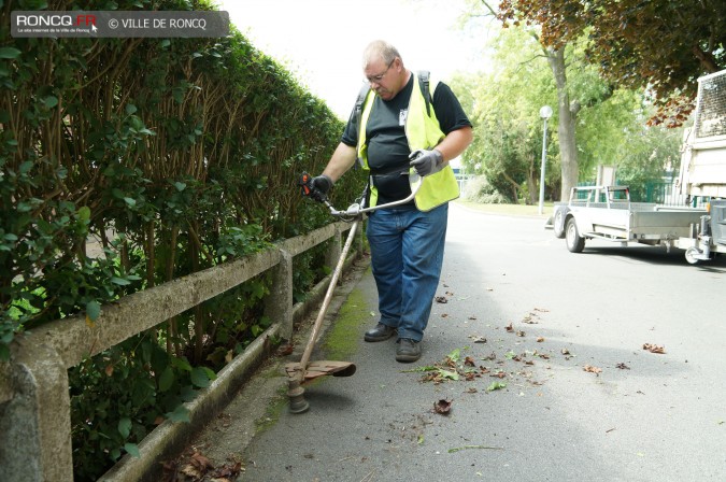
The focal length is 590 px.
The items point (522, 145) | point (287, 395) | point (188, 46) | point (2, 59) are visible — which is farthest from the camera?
point (522, 145)

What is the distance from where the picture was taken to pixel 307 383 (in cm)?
346

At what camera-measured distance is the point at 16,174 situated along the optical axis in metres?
1.60

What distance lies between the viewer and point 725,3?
1016 centimetres

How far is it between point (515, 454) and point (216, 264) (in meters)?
1.88

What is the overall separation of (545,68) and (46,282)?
2776cm

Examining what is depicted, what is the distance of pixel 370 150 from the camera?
435 cm

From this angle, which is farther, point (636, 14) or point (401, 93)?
point (636, 14)

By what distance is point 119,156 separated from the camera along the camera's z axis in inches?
85.2

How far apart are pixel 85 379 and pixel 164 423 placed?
1.57ft

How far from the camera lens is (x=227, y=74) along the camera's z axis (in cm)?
313

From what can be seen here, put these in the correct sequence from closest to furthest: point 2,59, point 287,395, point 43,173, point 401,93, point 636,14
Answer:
point 2,59
point 43,173
point 287,395
point 401,93
point 636,14

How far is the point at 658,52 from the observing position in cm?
1070

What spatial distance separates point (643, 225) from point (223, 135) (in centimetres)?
901

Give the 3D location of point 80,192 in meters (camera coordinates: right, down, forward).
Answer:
(-1.01, -0.17, 2.09)

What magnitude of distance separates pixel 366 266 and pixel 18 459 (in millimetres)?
7161

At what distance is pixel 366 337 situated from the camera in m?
4.62

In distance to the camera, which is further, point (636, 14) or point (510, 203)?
point (510, 203)

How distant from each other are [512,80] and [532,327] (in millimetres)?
24139

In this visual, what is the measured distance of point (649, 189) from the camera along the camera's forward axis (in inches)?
1314

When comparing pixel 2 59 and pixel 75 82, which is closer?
pixel 2 59

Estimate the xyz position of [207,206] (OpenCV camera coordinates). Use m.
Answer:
(-0.83, -0.19, 3.14)

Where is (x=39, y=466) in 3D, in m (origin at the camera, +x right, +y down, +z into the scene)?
(-0.90, 0.63, 1.64)
